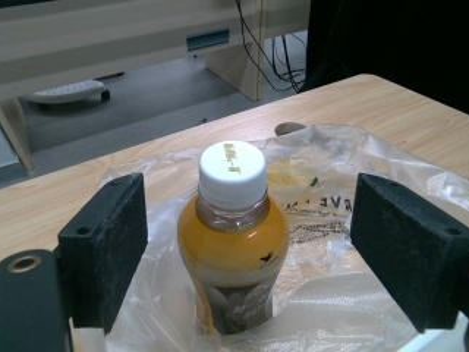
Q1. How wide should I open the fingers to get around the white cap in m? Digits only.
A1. 0.028

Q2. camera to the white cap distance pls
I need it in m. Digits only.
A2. 0.134

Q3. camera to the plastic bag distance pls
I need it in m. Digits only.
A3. 0.152

